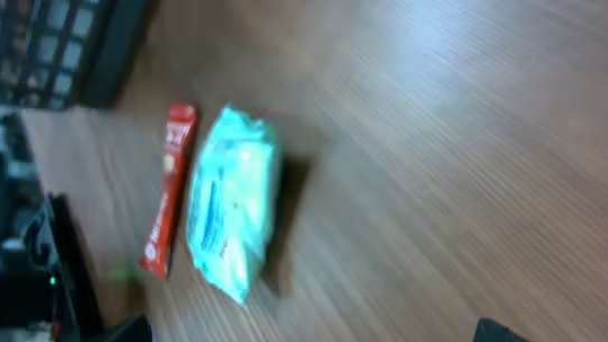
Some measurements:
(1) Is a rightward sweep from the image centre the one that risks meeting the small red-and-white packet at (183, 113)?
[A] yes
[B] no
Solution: B
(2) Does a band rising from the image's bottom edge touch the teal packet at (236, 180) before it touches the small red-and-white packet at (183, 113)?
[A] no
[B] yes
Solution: B
